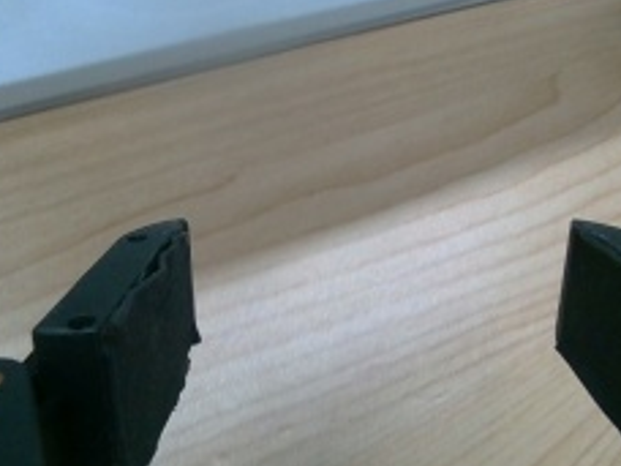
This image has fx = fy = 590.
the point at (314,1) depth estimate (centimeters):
21.6
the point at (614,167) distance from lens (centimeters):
20.1
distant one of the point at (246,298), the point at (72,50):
point at (72,50)
